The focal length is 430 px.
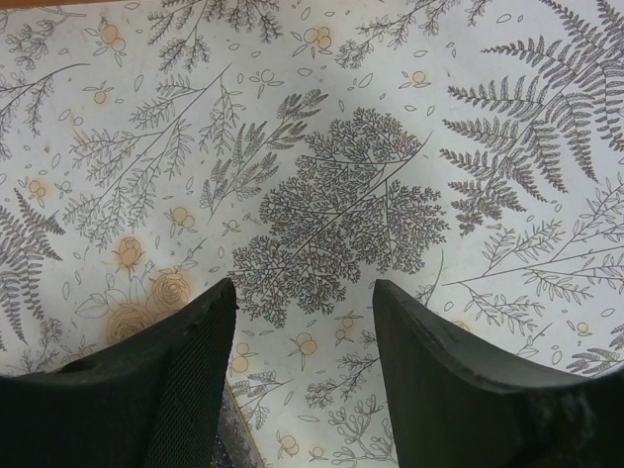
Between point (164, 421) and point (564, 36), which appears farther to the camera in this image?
point (564, 36)

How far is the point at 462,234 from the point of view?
26.3 centimetres

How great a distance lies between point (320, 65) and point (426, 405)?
23.2 cm

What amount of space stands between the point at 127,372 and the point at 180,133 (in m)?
0.238

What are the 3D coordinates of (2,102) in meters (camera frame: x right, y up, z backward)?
(-0.219, 0.093, -0.298)

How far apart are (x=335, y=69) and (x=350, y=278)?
0.132m

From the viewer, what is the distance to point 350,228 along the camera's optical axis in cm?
27.1

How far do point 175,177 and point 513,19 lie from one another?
9.11 inches

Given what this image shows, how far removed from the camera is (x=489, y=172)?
25.9cm

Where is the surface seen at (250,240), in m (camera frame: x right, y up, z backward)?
(-0.040, -0.005, -0.279)

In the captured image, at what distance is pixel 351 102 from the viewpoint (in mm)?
268

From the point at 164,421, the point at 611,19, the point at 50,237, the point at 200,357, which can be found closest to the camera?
the point at 164,421

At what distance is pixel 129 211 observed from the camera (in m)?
0.289

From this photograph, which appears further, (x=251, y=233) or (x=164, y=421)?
(x=251, y=233)

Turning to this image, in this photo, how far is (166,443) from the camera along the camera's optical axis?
76mm

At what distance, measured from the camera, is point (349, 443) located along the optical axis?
0.907 ft

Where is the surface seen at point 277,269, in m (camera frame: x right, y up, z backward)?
(-0.023, -0.023, -0.278)

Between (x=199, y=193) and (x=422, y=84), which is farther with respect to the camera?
(x=199, y=193)

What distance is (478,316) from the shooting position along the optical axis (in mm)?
264

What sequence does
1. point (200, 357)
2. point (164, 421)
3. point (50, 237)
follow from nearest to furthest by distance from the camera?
point (164, 421) < point (200, 357) < point (50, 237)

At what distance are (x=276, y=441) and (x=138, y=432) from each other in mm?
243

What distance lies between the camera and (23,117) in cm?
29.6
